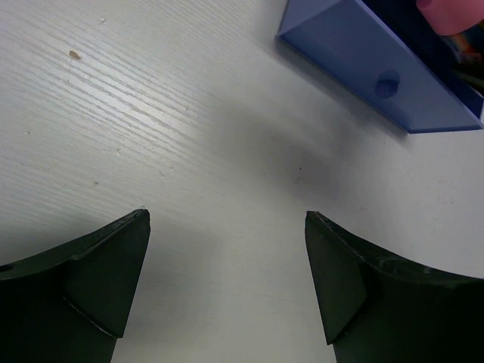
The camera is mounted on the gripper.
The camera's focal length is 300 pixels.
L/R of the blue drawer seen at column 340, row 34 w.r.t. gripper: Right.
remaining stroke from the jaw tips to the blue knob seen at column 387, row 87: 16 cm.
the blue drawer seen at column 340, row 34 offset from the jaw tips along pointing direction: 15 cm.
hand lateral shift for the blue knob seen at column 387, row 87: Right 14 cm.
